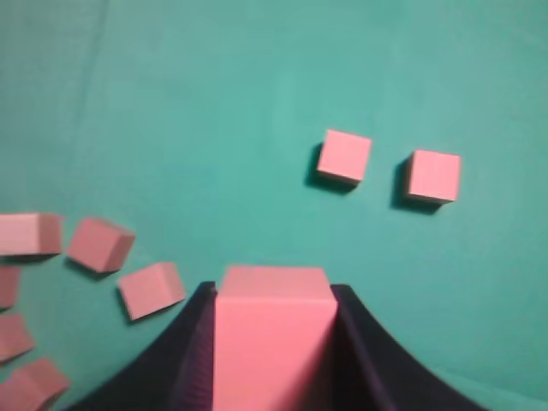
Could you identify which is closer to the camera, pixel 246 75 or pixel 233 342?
pixel 233 342

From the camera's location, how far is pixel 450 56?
318 mm

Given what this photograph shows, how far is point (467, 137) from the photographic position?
12.08 inches

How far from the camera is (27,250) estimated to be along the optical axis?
0.296 m

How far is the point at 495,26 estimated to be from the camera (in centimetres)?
31.8

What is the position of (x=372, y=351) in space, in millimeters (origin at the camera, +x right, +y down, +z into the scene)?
(19, 32, 82)

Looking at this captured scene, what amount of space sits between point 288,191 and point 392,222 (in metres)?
0.078

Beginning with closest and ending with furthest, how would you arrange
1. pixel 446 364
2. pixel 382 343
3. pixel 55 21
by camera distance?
1. pixel 382 343
2. pixel 446 364
3. pixel 55 21

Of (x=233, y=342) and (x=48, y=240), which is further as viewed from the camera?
(x=48, y=240)

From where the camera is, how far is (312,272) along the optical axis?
126 millimetres

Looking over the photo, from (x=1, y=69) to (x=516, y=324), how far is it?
0.444 meters

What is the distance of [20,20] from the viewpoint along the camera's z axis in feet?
1.178

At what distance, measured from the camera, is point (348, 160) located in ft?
0.926

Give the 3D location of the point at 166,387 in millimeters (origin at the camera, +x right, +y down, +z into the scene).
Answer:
(-18, 33, 70)

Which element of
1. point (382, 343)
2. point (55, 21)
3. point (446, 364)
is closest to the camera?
point (382, 343)

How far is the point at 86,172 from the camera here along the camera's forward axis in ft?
1.087

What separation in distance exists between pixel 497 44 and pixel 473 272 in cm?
16.9

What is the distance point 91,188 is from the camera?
0.329m

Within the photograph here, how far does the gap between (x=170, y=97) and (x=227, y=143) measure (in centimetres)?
6.0

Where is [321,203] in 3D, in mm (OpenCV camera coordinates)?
(34, 10, 310)

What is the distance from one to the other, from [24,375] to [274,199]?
210 mm

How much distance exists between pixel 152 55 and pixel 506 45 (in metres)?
0.272
